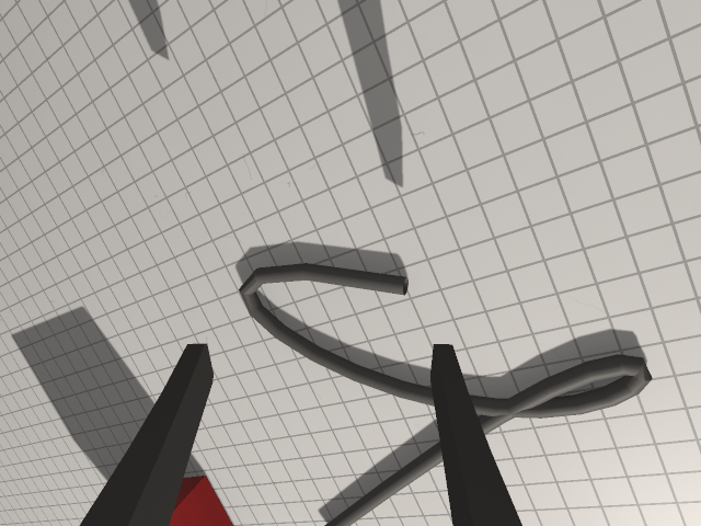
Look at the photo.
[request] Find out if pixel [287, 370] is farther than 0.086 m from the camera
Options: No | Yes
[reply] Yes
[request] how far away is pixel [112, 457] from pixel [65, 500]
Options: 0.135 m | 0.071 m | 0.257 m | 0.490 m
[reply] 0.071 m
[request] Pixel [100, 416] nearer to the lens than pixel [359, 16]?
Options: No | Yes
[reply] No
